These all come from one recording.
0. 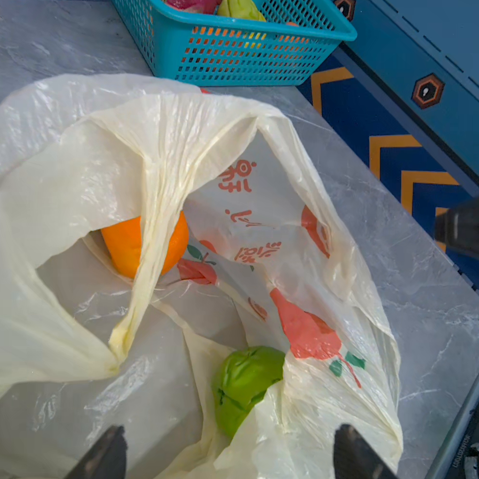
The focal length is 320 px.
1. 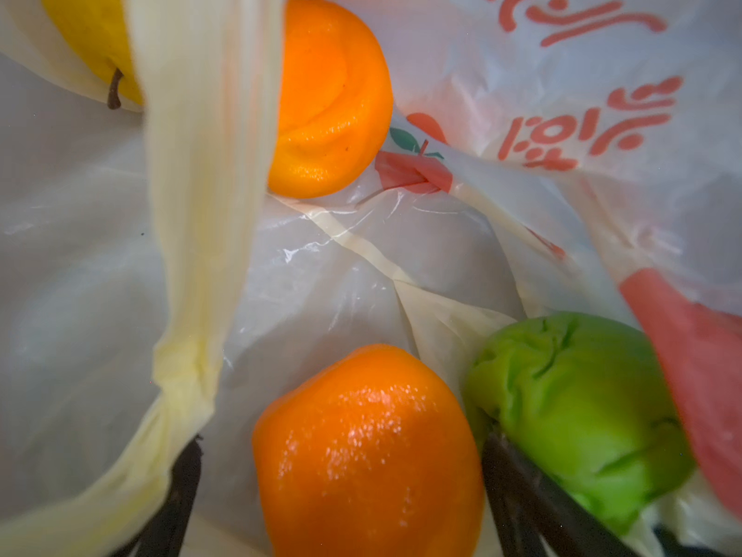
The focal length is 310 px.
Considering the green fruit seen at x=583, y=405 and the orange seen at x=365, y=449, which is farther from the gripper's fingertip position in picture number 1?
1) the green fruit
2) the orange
1)
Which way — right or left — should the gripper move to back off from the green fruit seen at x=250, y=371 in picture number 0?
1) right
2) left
2)
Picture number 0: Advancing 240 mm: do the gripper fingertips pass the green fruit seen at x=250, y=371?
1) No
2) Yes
2)
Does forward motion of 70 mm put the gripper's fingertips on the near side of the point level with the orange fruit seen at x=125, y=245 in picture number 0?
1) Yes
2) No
1)
